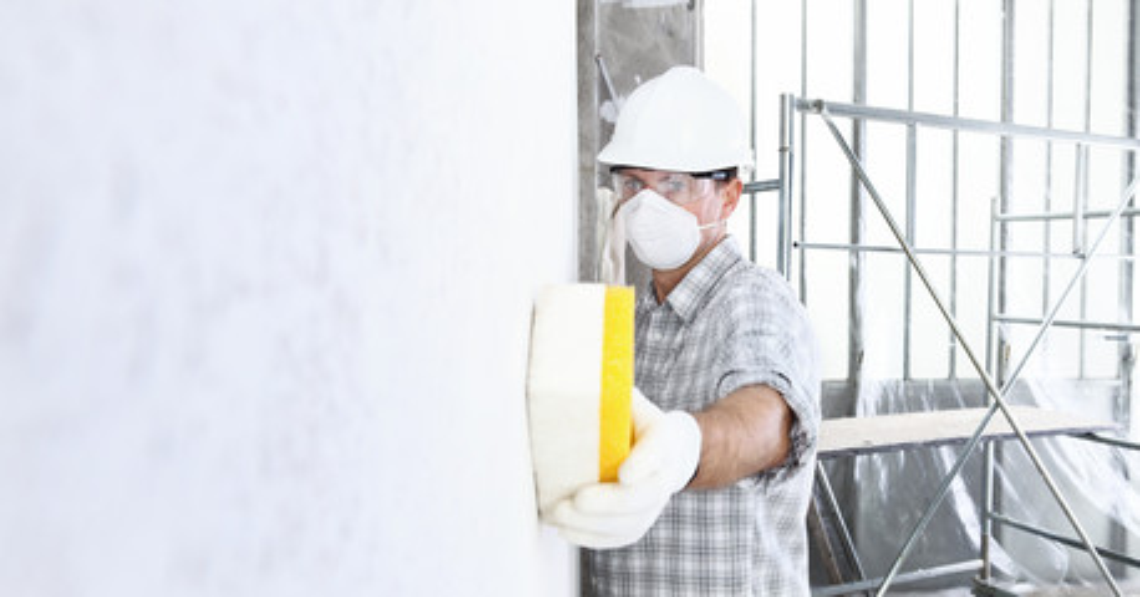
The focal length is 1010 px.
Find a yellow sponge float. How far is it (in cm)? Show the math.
Position in the image: (581, 386)
Opposite edges: (571, 493), (588, 284)
Span in pixels = sqrt((588 - 571)^2 + (493 - 284)^2) = 210 px
Actual span ≈ 18.0 cm
Depth = focal length * actual span / span in pixels = 1010 * 18.0 / 210 = 86.6 cm
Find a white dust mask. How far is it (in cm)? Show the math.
Position in the image: (660, 230)
Opposite edges: (628, 202), (690, 254)
Span in pixels = sqrt((690 - 628)^2 + (254 - 202)^2) = 81 px
Actual span ≈ 14.1 cm
Depth = focal length * actual span / span in pixels = 1010 * 14.1 / 81 = 175.8 cm
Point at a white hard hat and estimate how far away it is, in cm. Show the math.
Position in the image: (680, 128)
Opposite edges: (616, 130), (747, 123)
Span in pixels = sqrt((747 - 616)^2 + (130 - 123)^2) = 131 px
Actual span ≈ 23.4 cm
Depth = focal length * actual span / span in pixels = 1010 * 23.4 / 131 = 180.4 cm
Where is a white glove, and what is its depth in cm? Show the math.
Position in the image: (635, 481)
Opposite edges: (578, 543), (690, 416)
Span in pixels = sqrt((690 - 578)^2 + (543 - 416)^2) = 169 px
Actual span ≈ 16.6 cm
Depth = focal length * actual span / span in pixels = 1010 * 16.6 / 169 = 99.2 cm
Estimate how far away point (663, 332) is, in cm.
178.7
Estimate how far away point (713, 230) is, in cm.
178.0
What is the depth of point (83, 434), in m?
0.487
